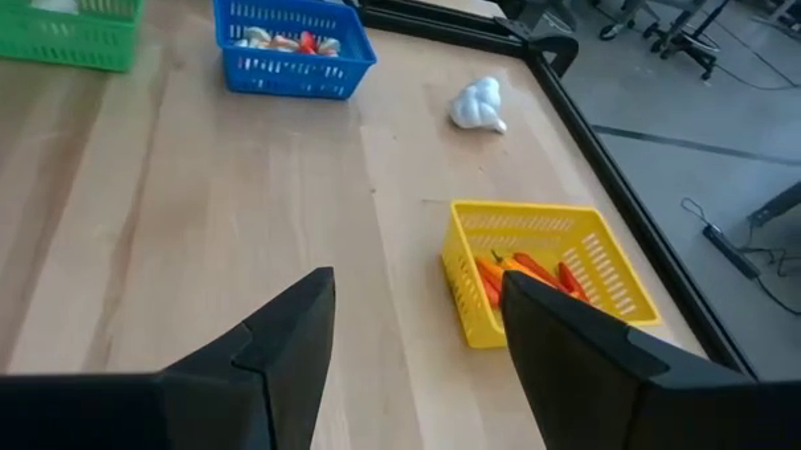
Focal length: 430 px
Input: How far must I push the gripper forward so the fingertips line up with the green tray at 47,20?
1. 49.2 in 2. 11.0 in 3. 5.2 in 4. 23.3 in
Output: 2
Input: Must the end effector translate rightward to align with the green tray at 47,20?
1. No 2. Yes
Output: 1
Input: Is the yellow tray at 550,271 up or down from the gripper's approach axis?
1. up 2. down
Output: 2
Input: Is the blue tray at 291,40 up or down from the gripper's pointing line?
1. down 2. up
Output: 2
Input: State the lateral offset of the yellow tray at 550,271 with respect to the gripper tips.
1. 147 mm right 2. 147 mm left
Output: 1
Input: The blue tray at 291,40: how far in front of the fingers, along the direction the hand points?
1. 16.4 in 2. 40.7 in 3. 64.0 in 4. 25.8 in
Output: 1
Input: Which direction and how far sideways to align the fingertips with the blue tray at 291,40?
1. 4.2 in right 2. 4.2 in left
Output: 2
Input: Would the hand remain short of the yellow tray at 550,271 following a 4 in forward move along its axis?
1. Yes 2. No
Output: 1
